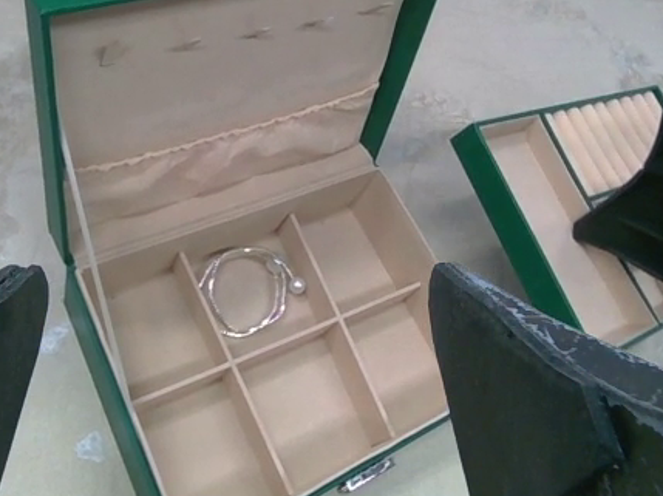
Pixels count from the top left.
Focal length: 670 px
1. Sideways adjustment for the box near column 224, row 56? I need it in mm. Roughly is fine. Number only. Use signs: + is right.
-16
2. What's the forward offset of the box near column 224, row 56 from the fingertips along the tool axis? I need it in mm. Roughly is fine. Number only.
199
